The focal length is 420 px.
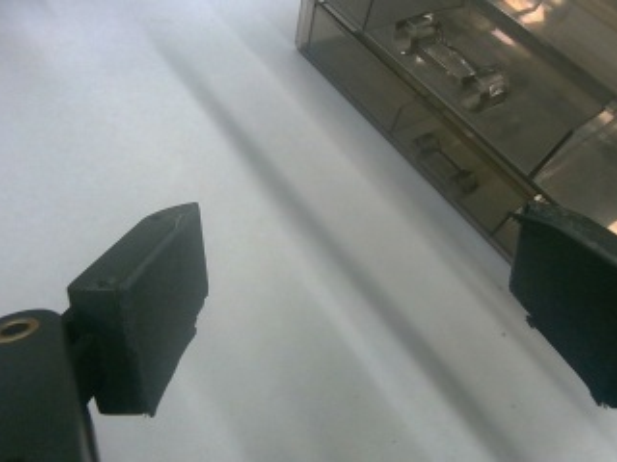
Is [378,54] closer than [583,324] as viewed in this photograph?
No

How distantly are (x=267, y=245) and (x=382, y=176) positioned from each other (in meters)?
0.069

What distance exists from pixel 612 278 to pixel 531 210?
1.00 inches

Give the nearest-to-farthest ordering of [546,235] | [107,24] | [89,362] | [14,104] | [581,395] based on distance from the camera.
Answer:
[89,362] < [546,235] < [581,395] < [14,104] < [107,24]

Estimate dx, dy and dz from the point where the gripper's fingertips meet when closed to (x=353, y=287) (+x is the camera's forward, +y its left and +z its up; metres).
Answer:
(0.053, -0.004, -0.016)

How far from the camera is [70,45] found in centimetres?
21.5

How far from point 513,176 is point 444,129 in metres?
0.037

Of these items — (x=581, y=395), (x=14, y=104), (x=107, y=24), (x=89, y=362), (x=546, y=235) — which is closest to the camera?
(x=89, y=362)

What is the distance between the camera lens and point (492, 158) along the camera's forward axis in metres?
0.168

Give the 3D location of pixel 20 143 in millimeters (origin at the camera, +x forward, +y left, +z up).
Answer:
(177, 118, 36)

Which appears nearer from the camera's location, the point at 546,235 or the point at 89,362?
the point at 89,362

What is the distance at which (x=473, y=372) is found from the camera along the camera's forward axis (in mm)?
153

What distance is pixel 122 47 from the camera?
222 mm

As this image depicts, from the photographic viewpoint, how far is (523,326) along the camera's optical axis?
16.8cm

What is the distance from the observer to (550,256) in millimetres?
86

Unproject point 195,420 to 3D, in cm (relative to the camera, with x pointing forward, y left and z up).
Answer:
(13.1, 3.5, -5.9)

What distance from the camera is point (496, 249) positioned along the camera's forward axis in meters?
0.186

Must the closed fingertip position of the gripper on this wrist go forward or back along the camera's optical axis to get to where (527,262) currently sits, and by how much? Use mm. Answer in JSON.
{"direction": "back", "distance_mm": 20}

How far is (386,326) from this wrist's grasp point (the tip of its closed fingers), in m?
0.057

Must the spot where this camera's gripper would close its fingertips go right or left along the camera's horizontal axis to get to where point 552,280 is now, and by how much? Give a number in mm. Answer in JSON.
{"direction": "right", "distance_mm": 37}

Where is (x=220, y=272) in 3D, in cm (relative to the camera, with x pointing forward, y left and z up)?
(16.0, 3.3, -1.6)

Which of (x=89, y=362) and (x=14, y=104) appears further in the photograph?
(x=14, y=104)

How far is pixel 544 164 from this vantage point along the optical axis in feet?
0.489

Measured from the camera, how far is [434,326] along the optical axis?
0.161m

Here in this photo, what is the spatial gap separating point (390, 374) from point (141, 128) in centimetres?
15.0

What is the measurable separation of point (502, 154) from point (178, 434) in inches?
6.03

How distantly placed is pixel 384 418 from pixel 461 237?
8.9 centimetres
